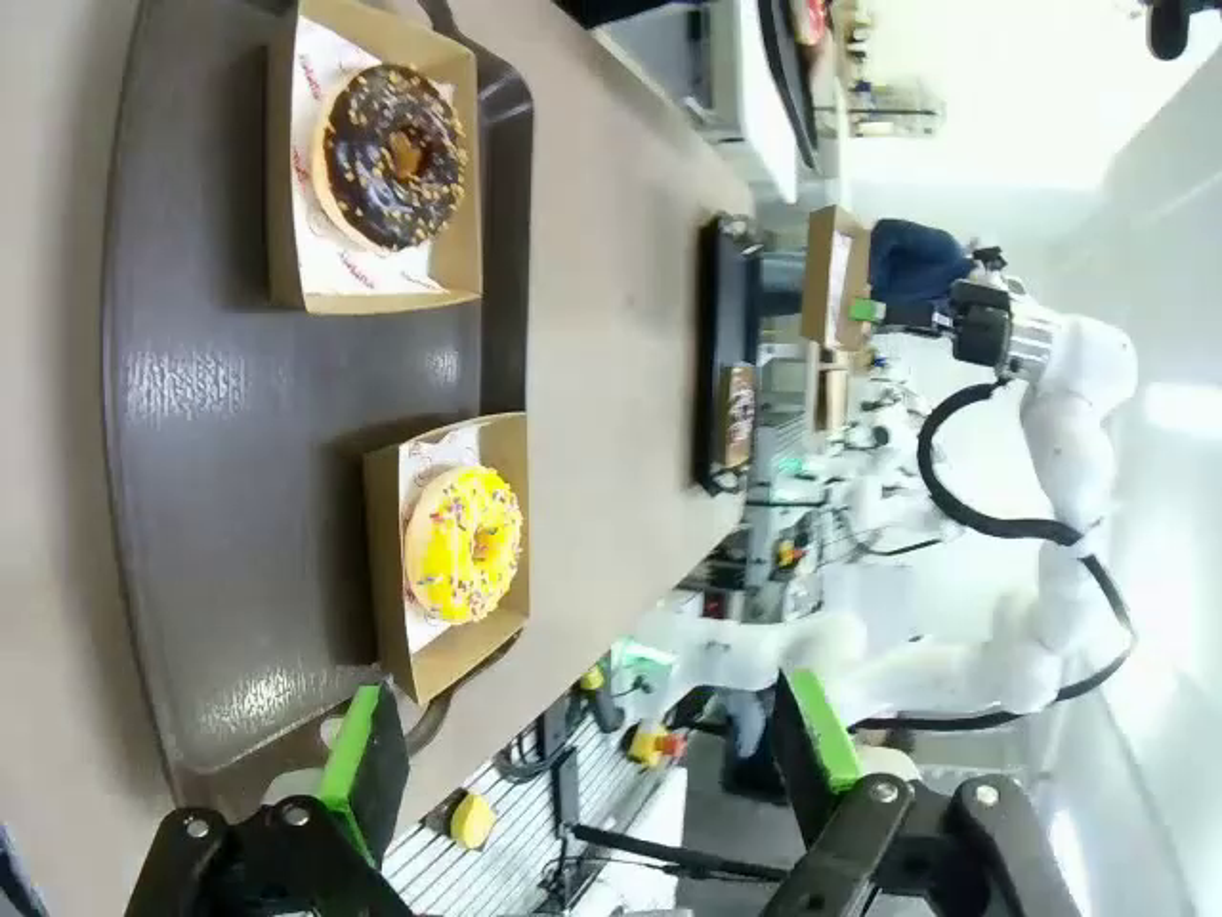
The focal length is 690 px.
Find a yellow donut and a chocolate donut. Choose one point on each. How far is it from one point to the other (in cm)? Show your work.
Yellow donut: at (464, 526), depth ≈ 37.3 cm
Chocolate donut: at (388, 170), depth ≈ 29.1 cm
Offset in the image plane ≈ 17.2 cm
Depth offset = 37.3 - 29.1 = 8.2 cm
Distance = √(offset in the image plane² + depth offset²) = √(17.2² + 8.2²) = 19.1 cm
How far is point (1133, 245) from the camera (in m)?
2.701
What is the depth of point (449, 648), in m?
0.396
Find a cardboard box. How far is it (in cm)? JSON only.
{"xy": [837, 239], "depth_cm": 63.4}
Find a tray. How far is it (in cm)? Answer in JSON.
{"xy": [249, 405], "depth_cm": 27.2}
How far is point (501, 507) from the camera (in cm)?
40.9
